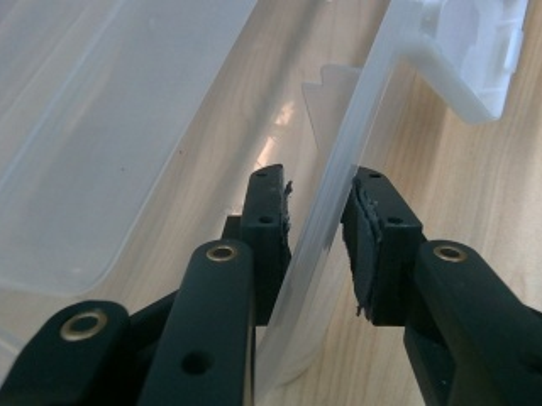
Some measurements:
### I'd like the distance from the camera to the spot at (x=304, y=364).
6.3 inches

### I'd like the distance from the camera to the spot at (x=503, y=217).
6.4 inches

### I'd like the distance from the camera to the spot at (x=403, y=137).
7.5 inches

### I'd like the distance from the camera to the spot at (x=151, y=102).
9.4 inches

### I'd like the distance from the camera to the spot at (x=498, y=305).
2.3 inches

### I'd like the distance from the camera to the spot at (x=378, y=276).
3.1 inches

